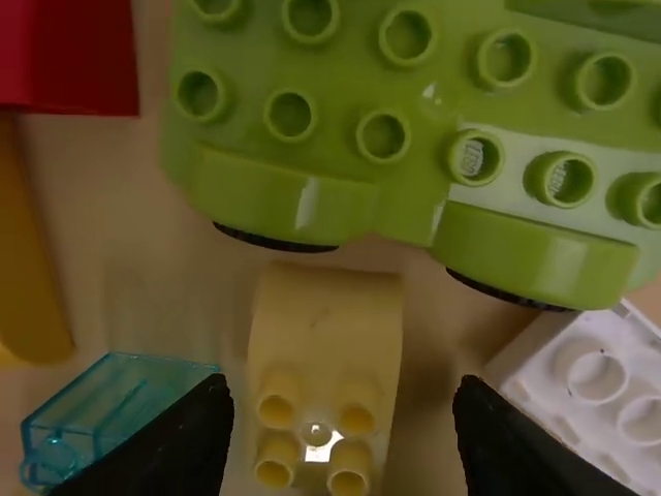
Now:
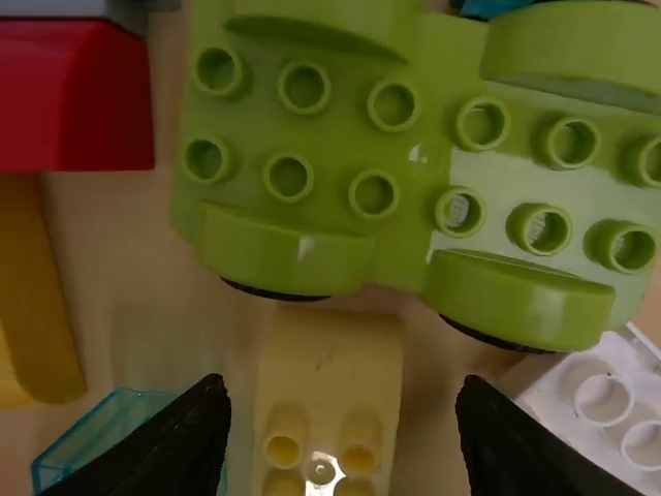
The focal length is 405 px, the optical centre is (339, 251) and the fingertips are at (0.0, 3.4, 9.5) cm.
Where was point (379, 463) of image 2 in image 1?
[377, 424]
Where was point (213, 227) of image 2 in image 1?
[208, 169]
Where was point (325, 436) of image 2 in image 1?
[321, 396]
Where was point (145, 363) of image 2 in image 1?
[137, 325]
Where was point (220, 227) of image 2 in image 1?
[216, 169]
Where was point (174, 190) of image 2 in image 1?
[165, 130]
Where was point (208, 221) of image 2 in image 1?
[202, 162]
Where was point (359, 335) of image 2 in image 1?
[359, 294]
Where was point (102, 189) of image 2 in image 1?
[85, 138]
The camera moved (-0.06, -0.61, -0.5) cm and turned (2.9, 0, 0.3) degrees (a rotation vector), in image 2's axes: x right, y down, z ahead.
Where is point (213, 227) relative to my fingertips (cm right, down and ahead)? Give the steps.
Match in image 1: (208, 169)
Lens distortion: small
With the camera's turn undone = (208, 169) rotated by (-2.9, 0, -0.3) degrees = (209, 191)
Shift in y = 191 - 227 = -36 px
Pixels from centre = 191 - 251 = -60 px
Depth = (focal length · move down - pixels from centre · move ahead) / shift = (405 · (-0.61) - (-60) · (-0.5)) / (-36) = (-247.05 - 30) / (-36) = -277.05 / (-36) = 7.7 cm
Right of the camera = (x - centre x) · depth / focal length = (213 - 339) · 7.7 / 405 = -2.4 cm
Down from the camera = (y - centre y) · depth / focal length = (227 - 251) · 7.7 / 405 = -0.5 cm
Offset = (right, down, depth) - fingertips = (-2.4, -0.5, 7.7) - (0.0, 3.4, 9.5) = (-2.4, -3.9, -1.8) cm
Between the fingers? no
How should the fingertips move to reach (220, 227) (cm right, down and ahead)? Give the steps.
Match in image 1: (216, 169)
Lens distortion: small
With the camera's turn undone = (216, 169) rotated by (-2.9, 0, -0.3) degrees = (217, 191)
Shift in y = 191 - 227 = -36 px
Pixels from centre = 191 - 251 = -60 px
Depth = (focal length · move down - pixels from centre · move ahead) / shift = (405 · (-0.61) - (-60) · (-0.5)) / (-36) = (-247.05 - 30) / (-36) = -277.05 / (-36) = 7.7 cm
Right of the camera = (x - centre x) · depth / focal length = (220 - 339) · 7.7 / 405 = -2.3 cm
Down from the camera = (y - centre y) · depth / focal length = (227 - 251) · 7.7 / 405 = -0.5 cm
Offset = (right, down, depth) - fingertips = (-2.3, -0.5, 7.7) - (0.0, 3.4, 9.5) = (-2.3, -3.9, -1.8) cm
Between the fingers? no
